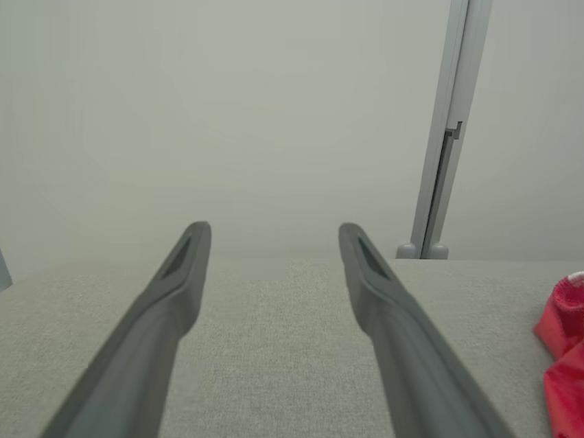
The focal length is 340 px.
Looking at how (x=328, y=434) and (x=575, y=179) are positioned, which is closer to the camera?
(x=328, y=434)

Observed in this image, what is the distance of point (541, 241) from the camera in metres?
0.738

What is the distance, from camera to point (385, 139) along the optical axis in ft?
2.132

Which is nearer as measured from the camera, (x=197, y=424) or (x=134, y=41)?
(x=197, y=424)

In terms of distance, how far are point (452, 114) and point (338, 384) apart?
0.565 meters

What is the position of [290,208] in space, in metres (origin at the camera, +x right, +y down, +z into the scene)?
(-0.001, -0.023, 0.714)

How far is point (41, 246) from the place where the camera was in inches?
30.43

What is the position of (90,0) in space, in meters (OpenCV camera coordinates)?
(-0.349, -0.381, 0.559)

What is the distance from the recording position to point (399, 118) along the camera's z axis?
2.079 feet

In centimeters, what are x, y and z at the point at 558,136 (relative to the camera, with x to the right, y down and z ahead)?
(51.4, -15.9, 64.1)

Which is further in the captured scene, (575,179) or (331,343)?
(575,179)

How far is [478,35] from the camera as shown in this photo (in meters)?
0.573

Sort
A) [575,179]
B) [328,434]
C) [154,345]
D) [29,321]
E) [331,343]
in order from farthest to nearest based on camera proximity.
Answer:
[575,179], [29,321], [331,343], [328,434], [154,345]

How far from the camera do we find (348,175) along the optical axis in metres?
0.682

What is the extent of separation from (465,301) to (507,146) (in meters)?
0.442

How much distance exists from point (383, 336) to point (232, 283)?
0.332 meters

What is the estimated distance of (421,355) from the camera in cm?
6.6

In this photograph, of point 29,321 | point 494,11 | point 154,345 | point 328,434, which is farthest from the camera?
point 494,11

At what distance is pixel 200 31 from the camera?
57.8 centimetres

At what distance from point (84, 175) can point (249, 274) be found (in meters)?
0.502

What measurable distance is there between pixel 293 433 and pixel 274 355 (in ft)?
0.224

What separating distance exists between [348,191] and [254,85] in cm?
27.9

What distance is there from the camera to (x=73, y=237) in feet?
2.489
